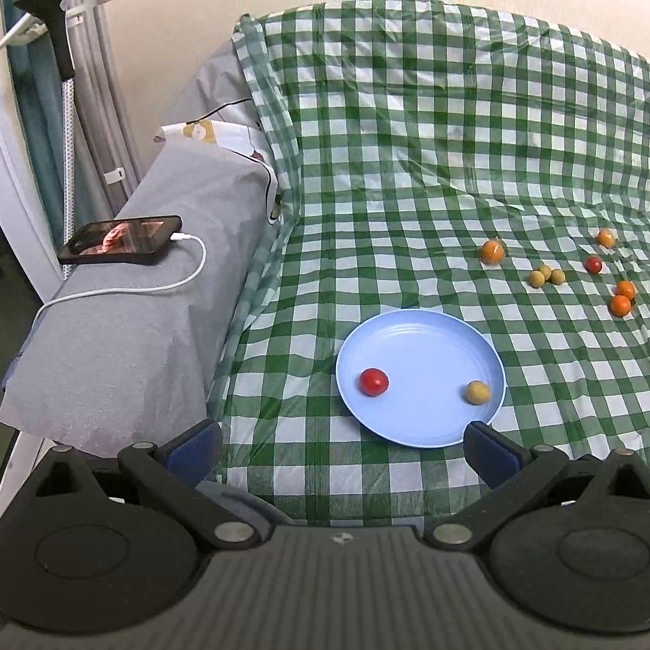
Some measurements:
Prompt: Using clock directions with 12 straight ahead, is the phone nearer 9 o'clock or 3 o'clock for someone in front of the camera facing it?
Response: 3 o'clock

Prompt: Trimming the image from the bottom edge upward, which of the red fruit near (374, 382) or the phone stays visible longer?
Response: the phone

Prompt: Turned upside down by a half turn, would the image show the yellow-green fruit near (477, 391) in its right half?
Response: no

Prompt: Suppose someone rolled the phone directly at the red fruit near (374, 382). Would it head toward the right or left of the photo?
Response: right

Prompt: If this photo were rotated 90 degrees clockwise, would the red fruit near (374, 382) be above or below the yellow-green fruit near (477, 391)?
Response: above

Prompt: After mirroring the image top-to-bottom, which would appear higher, the phone or the red fruit near (374, 382)?
Response: the red fruit

